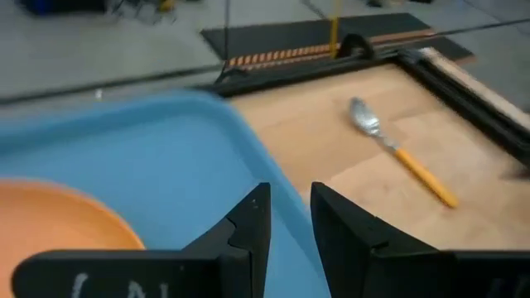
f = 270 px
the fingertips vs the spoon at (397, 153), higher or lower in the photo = lower
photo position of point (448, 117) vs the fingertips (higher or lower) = higher
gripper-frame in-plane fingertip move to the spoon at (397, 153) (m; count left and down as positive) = [-0.166, 0.071]
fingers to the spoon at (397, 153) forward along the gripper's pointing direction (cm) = 24.4
